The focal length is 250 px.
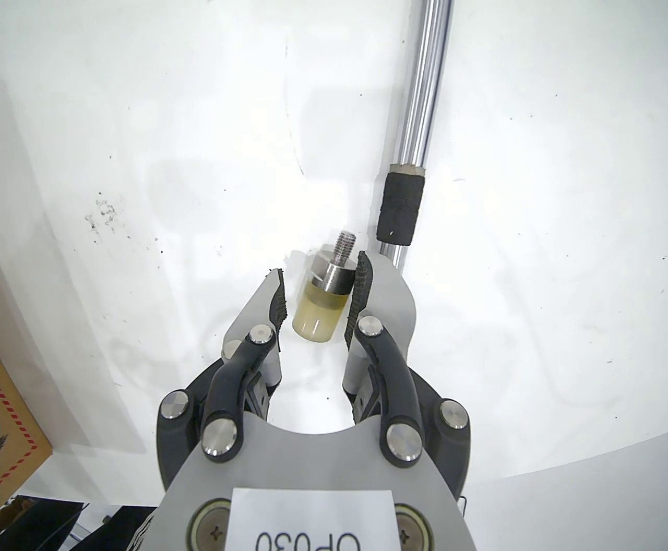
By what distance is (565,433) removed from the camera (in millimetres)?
170

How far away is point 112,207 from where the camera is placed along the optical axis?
0.483 ft

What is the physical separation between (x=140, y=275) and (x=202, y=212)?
6.3cm

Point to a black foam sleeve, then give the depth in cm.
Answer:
[401, 202], 11.6 cm

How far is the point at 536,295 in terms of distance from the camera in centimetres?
14.0

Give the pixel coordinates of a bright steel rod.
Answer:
[425,77]

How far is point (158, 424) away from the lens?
0.066 meters

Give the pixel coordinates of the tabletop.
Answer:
(157, 130)

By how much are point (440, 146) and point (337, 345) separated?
0.129 meters

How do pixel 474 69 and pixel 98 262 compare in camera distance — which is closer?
pixel 474 69

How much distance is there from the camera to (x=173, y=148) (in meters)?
0.134

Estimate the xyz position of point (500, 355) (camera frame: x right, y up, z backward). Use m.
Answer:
(0.116, -0.058, -0.154)

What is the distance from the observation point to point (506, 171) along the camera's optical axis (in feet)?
0.399

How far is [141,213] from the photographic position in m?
0.147

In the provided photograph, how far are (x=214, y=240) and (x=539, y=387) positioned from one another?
235 mm

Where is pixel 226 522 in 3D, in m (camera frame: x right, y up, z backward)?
(-0.019, -0.052, -0.047)

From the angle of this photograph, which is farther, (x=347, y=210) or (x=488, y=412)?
(x=488, y=412)

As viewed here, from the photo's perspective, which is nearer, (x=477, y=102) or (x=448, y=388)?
(x=477, y=102)

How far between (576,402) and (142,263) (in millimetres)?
313

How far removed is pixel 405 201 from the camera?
0.116 metres
